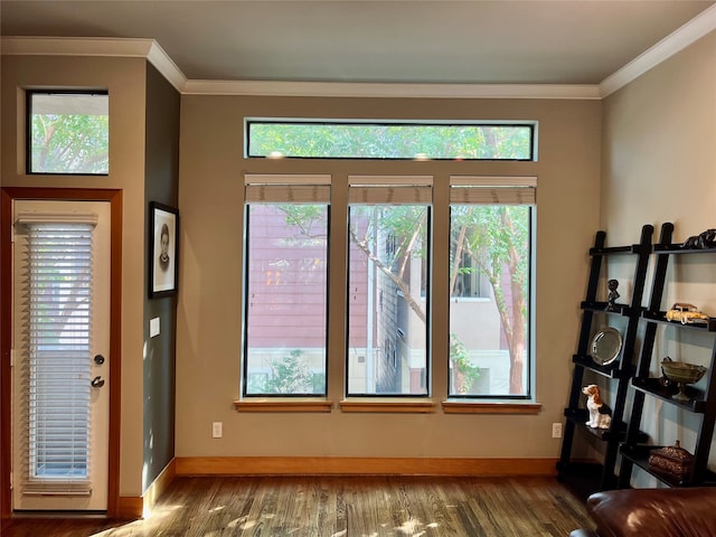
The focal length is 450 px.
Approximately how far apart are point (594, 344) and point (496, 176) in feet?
4.61

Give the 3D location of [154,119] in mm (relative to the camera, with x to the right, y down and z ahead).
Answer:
(-1331, -979, 2957)

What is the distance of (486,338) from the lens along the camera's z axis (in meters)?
3.51

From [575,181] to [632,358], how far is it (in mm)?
1373

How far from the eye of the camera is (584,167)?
3455 mm

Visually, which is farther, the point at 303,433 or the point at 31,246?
the point at 303,433

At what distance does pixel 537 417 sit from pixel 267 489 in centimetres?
207

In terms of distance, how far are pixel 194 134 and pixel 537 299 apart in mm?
2884

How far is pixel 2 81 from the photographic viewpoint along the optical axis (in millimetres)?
2785

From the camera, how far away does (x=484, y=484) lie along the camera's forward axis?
328 cm

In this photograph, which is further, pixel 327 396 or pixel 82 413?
pixel 327 396

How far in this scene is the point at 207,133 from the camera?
3398 mm

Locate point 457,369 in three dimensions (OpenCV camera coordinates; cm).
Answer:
(77, 79, 350)

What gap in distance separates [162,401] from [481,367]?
236 cm

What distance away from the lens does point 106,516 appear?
2.80m

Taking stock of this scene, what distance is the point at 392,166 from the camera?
343 cm

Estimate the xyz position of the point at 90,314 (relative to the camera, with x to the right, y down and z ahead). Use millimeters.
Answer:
(-1654, 287, 2783)

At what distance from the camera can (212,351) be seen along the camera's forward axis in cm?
341

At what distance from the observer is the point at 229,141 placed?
3.41 meters

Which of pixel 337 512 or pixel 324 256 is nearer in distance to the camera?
pixel 337 512

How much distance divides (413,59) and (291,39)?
2.63ft
